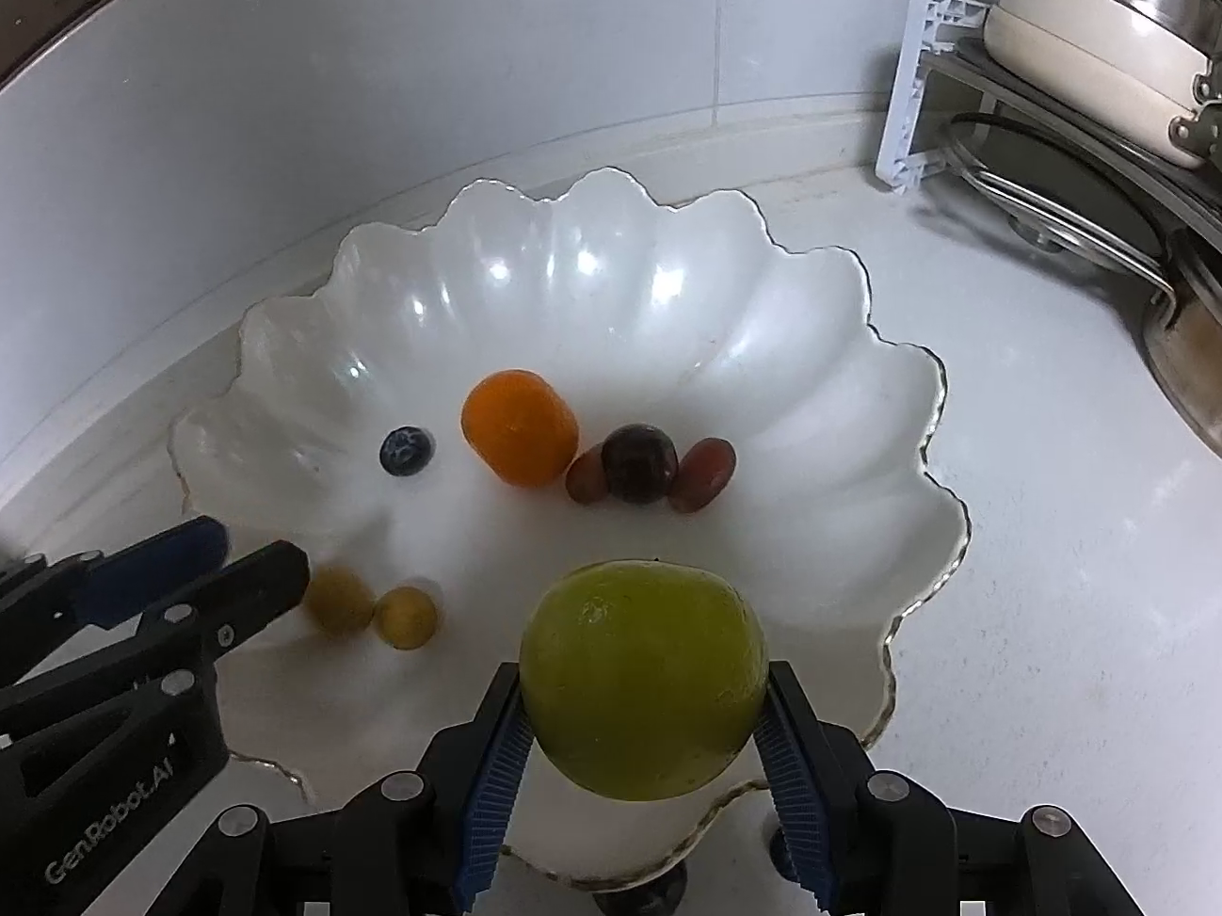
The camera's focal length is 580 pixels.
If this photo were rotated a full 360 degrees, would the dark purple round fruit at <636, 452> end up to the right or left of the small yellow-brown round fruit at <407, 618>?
right
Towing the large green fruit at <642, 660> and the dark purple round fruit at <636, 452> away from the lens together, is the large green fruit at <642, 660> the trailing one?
yes
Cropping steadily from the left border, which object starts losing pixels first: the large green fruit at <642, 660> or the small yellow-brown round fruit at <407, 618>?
the small yellow-brown round fruit
